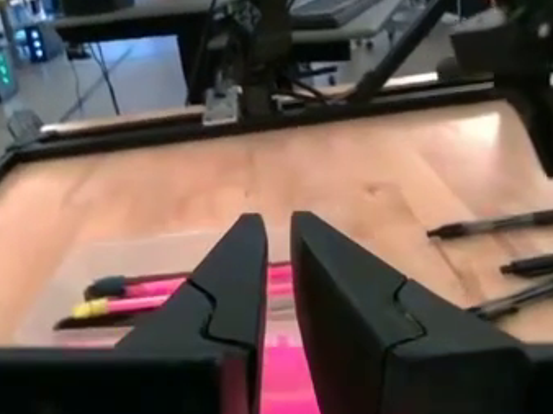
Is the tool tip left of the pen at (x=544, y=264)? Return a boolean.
True
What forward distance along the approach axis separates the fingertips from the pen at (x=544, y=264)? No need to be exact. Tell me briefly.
233mm ahead.
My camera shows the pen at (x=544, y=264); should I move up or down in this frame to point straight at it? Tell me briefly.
Needs to go down.
